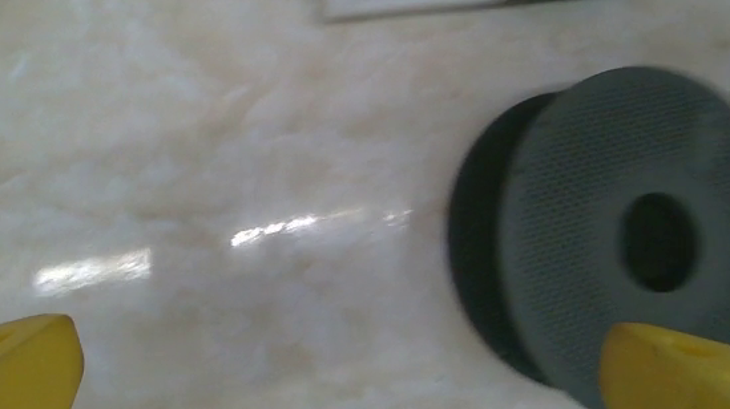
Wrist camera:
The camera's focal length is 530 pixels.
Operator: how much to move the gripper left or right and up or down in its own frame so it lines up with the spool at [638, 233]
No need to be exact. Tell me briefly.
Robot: Move 19 cm right and 12 cm down.
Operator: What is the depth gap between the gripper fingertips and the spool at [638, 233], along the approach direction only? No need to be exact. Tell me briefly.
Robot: About 21 cm.
